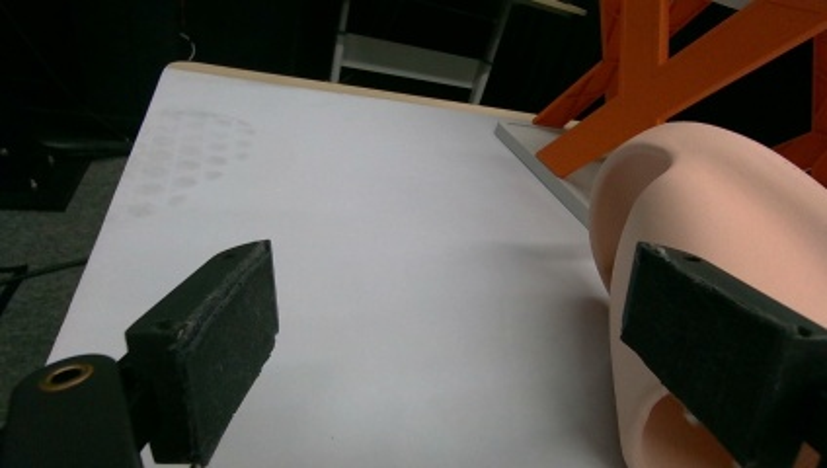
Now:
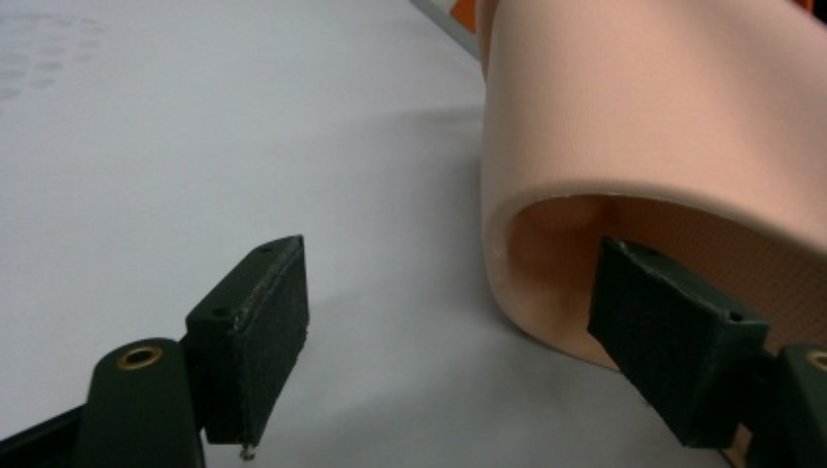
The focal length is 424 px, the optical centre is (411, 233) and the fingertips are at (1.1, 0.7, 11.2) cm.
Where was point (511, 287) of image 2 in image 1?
[642, 451]
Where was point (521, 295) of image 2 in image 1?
[651, 458]
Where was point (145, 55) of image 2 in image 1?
[287, 159]
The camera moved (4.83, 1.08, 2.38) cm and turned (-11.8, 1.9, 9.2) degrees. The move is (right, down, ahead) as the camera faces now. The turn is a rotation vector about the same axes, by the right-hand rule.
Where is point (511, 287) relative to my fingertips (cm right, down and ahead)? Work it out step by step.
In image 1: (642, 451)
Lens distortion: small
With the camera's turn undone = (642, 451) rotated by (11.8, -1.9, -9.2) degrees = (631, 313)
Parallax in x = 631 − 511 = 120 px
Pixels from centre = 631 − 411 = 220 px
Depth = (focal length × move right − pixels from centre × move ahead) ÷ parallax = (424 × 4.83 − 220 × 2.38) ÷ 120 = (2047.92 − 523.6) ÷ 120 = 1524.32 ÷ 120 = 12.7 cm
Right of the camera = (x − centre x) × depth ÷ focal length = (511 − 411) × 12.7 ÷ 424 = 3.0 cm
Down from the camera = (y − centre y) × depth ÷ focal length = (287 − 233) × 12.7 ÷ 424 = 1.6 cm
From the fingertips = (right, down, depth) − fingertips = (3.0, 1.6, 12.7) − (1.1, 0.7, 11.2) = (1.9, 0.9, 1.5) cm
Between the fingers? maybe
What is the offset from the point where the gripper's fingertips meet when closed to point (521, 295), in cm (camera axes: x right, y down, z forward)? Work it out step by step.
In image 1: (651, 458)
Lens distortion: small
With the camera's turn undone = (651, 458) rotated by (11.8, -1.9, -9.2) degrees = (640, 318)
Parallax in x = 640 − 521 = 119 px
Pixels from centre = 640 − 411 = 229 px
Depth = (focal length × move right − pixels from centre × move ahead) ÷ parallax = (424 × 4.83 − 229 × 2.38) ÷ 119 = (2047.92 − 545.02) ÷ 119 = 1502.9 ÷ 119 = 12.6 cm
Right of the camera = (x − centre x) × depth ÷ focal length = (521 − 411) × 12.6 ÷ 424 = 3.3 cm
Down from the camera = (y − centre y) × depth ÷ focal length = (295 − 233) × 12.6 ÷ 424 = 1.8 cm
From the fingertips = (right, down, depth) − fingertips = (3.3, 1.8, 12.6) − (1.1, 0.7, 11.2) = (2.2, 1.1, 1.4) cm
Between the fingers? maybe
